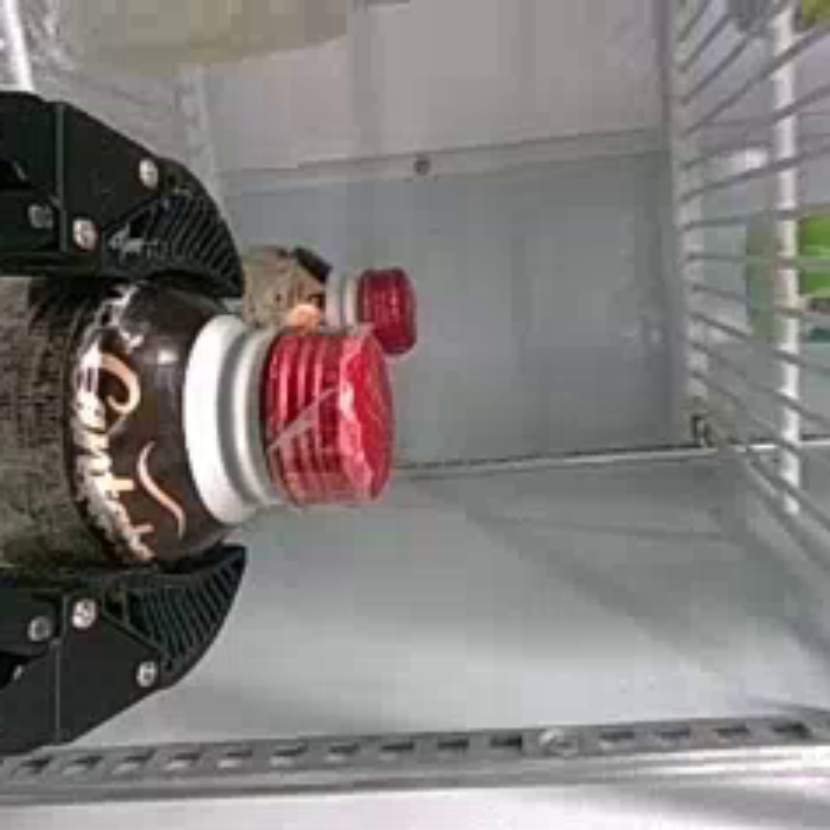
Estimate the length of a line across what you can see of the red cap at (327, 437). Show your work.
Actual span ≈ 3.6 cm
Endpoints: (327, 334), (327, 502)
Span in pixels = 502 - 334 = 168 px
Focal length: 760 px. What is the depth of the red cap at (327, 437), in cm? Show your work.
Depth = focal length × actual span / span in pixels = 760 × 3.6 / 168 = 16.3 cm
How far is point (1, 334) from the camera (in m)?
0.146
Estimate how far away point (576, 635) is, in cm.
25.5
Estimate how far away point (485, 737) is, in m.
0.199
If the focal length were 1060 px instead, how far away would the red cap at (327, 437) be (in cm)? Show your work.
Depth = focal length × actual span / span in pixels = 1060 × 3.6 / 168 = 22.7 cm
